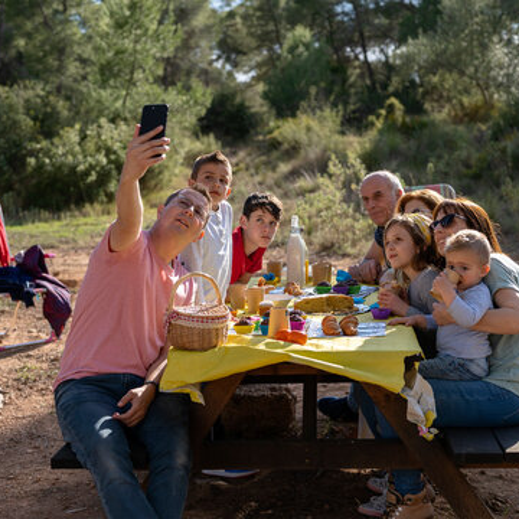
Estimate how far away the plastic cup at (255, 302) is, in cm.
325.6
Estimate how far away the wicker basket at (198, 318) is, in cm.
247.9
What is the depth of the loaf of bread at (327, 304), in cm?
323.8
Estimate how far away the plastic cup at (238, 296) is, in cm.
337.1
